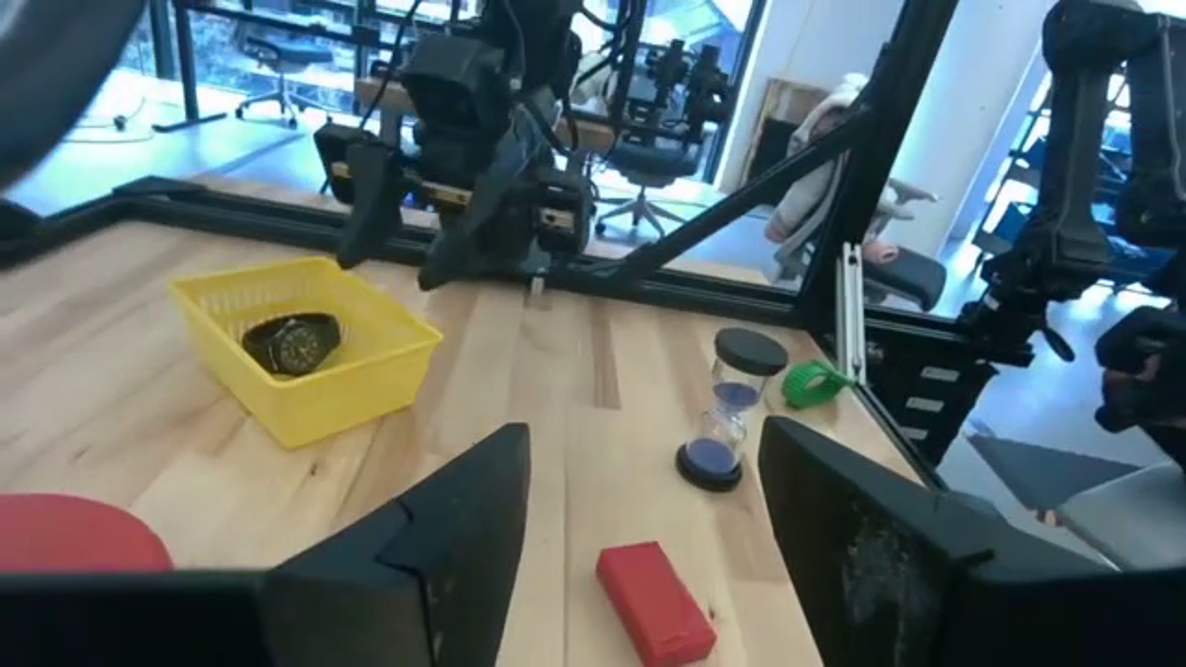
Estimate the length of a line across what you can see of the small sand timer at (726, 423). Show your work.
Physical size ≈ 10.8 cm
Endpoints: (705, 488), (756, 334)
Size in the image = sqrt((756 - 705)^2 + (488 - 334)^2) = 162 px
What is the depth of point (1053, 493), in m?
1.998
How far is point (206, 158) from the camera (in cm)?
313.8
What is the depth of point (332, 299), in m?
0.462
